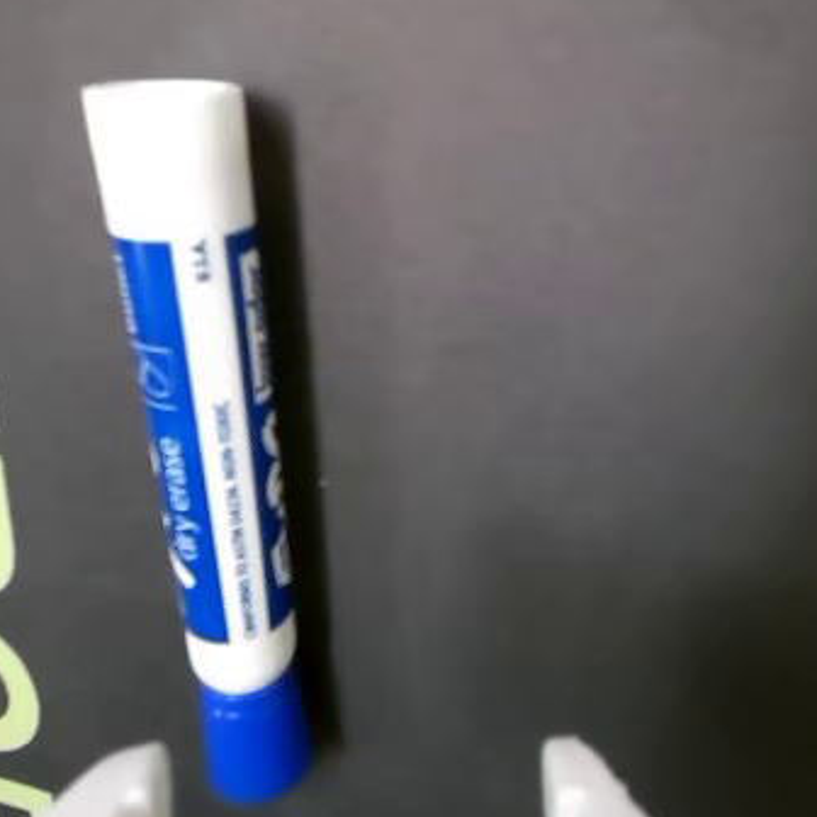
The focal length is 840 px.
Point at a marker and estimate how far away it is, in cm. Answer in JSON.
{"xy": [168, 137], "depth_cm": 11.6}
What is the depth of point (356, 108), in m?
0.131
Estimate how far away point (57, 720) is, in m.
0.211
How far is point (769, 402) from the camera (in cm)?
13.9
